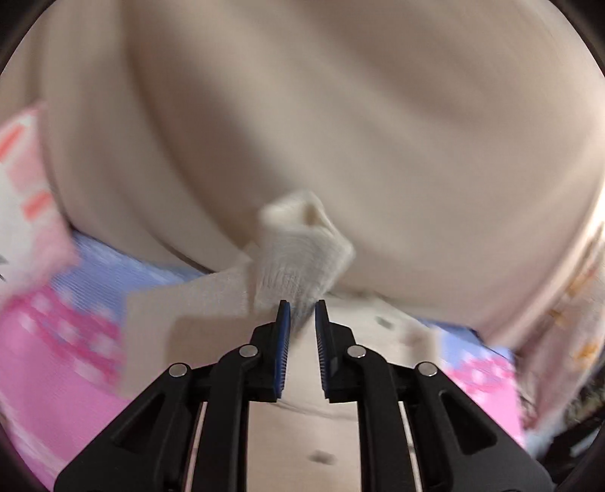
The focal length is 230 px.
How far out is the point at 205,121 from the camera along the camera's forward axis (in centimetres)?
20.5

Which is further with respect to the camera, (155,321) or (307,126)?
(155,321)

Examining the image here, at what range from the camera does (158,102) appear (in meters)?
0.192

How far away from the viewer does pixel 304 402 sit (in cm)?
29.0

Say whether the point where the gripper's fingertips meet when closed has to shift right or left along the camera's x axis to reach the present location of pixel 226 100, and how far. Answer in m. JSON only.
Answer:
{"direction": "left", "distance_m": 0.075}

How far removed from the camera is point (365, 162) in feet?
0.764

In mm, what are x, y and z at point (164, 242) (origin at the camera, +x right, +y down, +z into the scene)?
(-247, -10, 361)

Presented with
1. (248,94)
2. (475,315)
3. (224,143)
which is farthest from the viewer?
(475,315)

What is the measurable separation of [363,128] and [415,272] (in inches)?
9.66

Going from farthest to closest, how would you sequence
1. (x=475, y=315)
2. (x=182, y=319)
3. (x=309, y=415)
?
(x=475, y=315), (x=182, y=319), (x=309, y=415)

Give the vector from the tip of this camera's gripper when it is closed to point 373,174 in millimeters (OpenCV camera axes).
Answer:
(79, -117, 110)

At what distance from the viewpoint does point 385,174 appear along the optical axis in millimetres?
238

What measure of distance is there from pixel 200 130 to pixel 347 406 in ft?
1.411

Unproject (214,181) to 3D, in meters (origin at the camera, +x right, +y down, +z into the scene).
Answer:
(-0.111, -0.084, 0.270)

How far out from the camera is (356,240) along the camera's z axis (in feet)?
0.981

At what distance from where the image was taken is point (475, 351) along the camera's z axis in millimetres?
442

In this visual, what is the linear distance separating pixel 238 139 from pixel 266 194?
7.5 centimetres

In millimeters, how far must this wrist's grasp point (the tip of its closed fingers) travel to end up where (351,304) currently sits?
317

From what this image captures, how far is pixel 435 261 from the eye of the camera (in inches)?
12.50

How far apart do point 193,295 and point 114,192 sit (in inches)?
8.93

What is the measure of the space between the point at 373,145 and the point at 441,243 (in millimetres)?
174

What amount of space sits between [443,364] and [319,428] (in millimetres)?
318

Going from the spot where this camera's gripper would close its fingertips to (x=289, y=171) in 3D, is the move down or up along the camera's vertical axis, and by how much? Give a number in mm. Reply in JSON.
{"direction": "up", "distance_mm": 118}

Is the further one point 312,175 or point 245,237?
point 245,237

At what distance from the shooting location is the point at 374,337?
406mm

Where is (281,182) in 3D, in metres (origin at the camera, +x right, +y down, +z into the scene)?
(-0.023, -0.073, 0.249)
